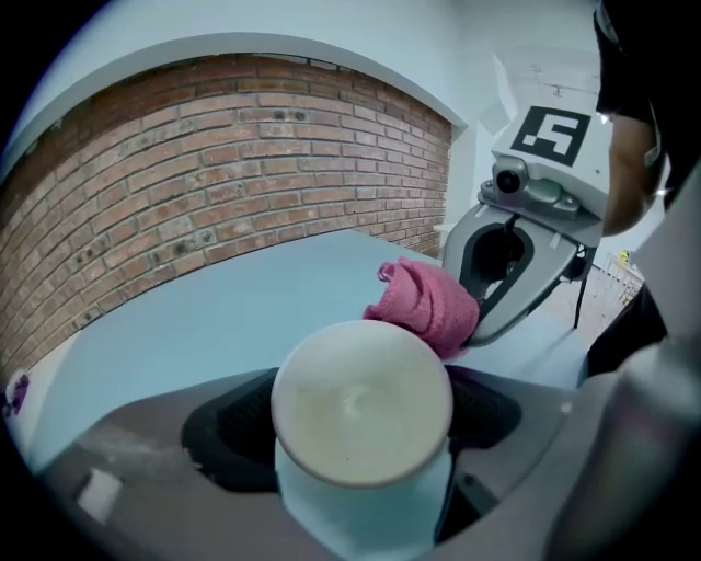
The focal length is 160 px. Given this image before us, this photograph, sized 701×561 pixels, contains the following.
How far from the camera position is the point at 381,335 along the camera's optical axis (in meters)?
0.09

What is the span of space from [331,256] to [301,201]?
26.9cm

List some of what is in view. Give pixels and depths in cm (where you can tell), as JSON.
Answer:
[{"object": "cloth", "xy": [425, 306], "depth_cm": 7.9}, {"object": "pale mug", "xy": [362, 421]}]

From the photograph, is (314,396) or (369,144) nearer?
(314,396)

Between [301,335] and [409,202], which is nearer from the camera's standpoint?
[301,335]

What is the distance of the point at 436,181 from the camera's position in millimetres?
883

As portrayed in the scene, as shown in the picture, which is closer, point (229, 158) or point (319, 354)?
point (319, 354)

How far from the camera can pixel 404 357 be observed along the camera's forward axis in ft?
0.28

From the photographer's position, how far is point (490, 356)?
0.16 meters

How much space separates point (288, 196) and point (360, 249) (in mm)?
308

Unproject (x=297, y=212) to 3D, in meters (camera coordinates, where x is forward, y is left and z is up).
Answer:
(0.535, 0.202, 0.256)

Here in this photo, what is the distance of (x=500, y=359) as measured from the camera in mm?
152

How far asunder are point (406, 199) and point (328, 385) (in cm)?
93.8

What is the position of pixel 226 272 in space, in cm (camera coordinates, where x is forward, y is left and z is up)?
(38.3, 35.0, 3.4)

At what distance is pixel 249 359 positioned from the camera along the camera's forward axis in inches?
6.90

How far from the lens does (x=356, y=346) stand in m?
0.09

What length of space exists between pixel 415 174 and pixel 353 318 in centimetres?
90.0

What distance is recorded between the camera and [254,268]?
1.270ft
